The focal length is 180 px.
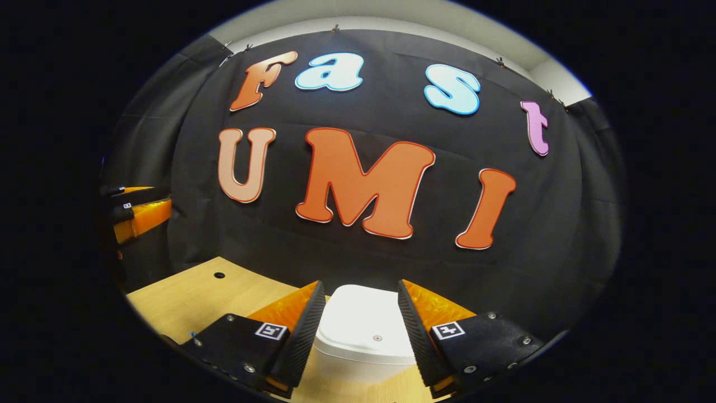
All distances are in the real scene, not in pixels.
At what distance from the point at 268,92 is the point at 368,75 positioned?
0.362 metres

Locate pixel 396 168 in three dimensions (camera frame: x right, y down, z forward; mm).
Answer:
(102, -114, 468)

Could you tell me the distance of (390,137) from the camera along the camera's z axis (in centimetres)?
45.9

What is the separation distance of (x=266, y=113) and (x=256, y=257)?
61.7cm

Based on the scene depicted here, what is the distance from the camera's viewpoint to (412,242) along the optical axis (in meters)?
0.511

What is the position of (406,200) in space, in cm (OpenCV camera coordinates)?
(13.0, -1.7, 48.4)

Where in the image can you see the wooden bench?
(212, 294)

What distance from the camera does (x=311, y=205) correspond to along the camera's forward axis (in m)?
0.521

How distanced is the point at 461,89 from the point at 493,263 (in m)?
0.704

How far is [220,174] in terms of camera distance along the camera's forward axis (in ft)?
1.775

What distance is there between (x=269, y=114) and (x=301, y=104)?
122 mm

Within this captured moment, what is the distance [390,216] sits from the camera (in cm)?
49.9

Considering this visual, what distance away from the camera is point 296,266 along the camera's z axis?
0.592 metres

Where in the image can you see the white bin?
(363,336)

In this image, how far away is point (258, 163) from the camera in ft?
1.687

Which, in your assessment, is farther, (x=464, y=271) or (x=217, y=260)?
(x=217, y=260)

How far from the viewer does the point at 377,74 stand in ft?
1.402

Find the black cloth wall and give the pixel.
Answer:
(559,224)
